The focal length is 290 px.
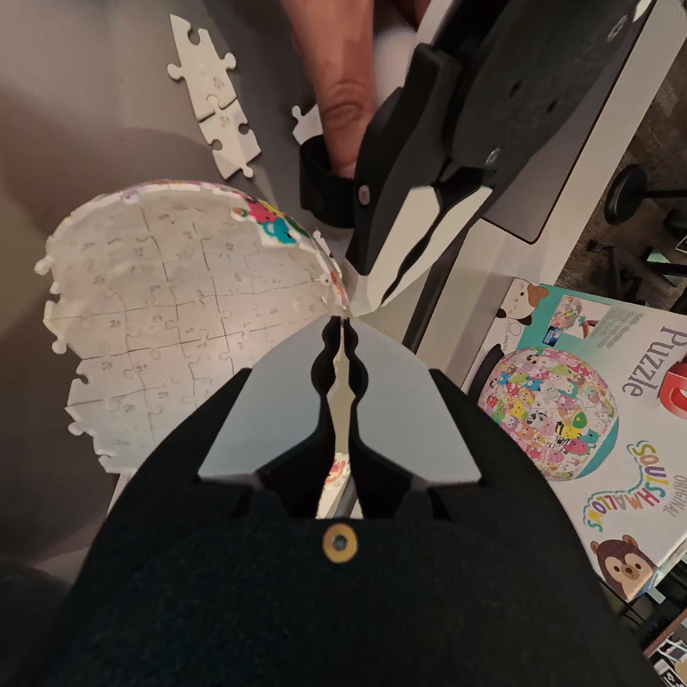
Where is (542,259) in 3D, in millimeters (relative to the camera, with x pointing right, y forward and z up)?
(216, 312, 91)

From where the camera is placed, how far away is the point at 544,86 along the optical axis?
0.088 metres

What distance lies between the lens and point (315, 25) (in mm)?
89

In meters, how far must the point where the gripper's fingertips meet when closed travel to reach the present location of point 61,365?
0.179

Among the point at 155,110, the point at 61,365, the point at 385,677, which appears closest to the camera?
the point at 385,677

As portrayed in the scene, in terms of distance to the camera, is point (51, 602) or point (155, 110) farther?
point (51, 602)

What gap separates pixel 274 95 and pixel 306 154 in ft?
0.309

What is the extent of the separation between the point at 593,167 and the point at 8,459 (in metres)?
0.538

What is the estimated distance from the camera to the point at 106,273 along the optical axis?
128 millimetres

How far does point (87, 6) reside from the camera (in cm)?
12.9

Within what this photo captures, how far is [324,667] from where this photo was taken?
0.122ft

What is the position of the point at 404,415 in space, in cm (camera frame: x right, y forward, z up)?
(1.7, 7.8, -2.0)

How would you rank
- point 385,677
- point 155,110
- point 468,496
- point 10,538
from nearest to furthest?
point 385,677
point 468,496
point 155,110
point 10,538

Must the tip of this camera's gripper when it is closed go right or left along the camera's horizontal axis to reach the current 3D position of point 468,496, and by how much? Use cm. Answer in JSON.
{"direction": "right", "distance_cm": 2.7}

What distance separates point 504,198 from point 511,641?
12.00 inches

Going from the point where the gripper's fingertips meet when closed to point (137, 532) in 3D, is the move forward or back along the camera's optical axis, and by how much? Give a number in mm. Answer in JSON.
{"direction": "back", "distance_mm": 90}

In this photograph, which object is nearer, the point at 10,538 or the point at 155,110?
the point at 155,110

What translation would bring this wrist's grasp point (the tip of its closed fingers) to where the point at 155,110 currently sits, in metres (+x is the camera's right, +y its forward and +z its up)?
(-0.098, 0.008, 0.111)

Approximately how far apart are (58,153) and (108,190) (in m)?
0.022

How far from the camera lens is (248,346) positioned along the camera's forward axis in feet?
0.620

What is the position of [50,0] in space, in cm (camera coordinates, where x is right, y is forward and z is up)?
(-12.6, 12.4, 14.8)

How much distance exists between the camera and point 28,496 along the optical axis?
0.656ft

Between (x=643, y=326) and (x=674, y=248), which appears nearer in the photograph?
(x=643, y=326)

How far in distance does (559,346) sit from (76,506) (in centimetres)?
41.4

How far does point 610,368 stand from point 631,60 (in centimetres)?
27.4

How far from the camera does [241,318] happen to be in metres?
0.181

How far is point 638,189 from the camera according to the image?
1.306m
